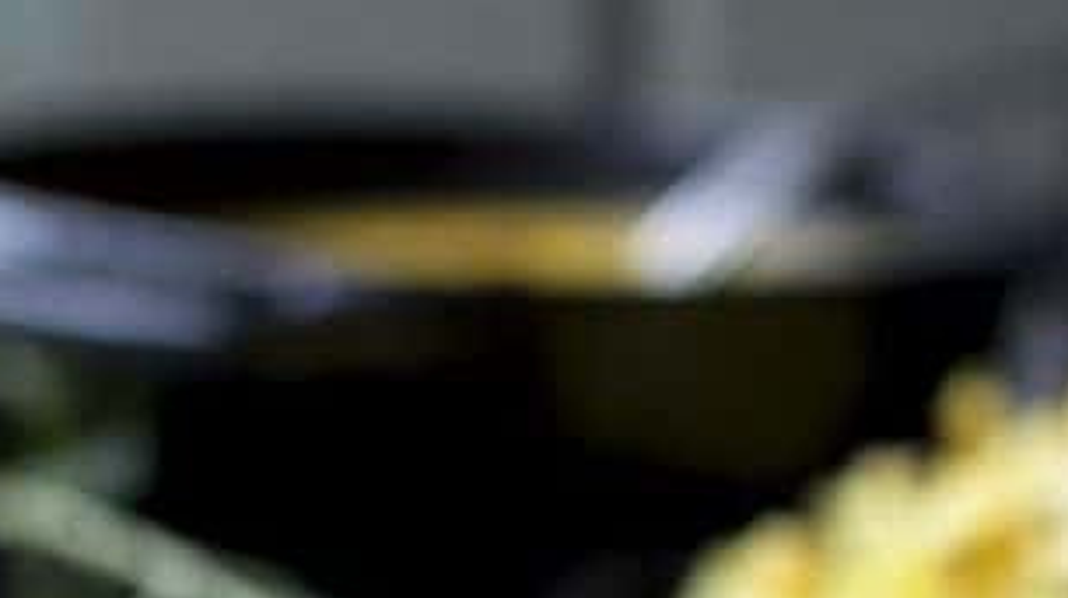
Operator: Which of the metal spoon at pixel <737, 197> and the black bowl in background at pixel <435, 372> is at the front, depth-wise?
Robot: Closer: the black bowl in background
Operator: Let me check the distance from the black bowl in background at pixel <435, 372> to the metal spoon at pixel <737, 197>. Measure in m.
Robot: About 0.129 m apart.
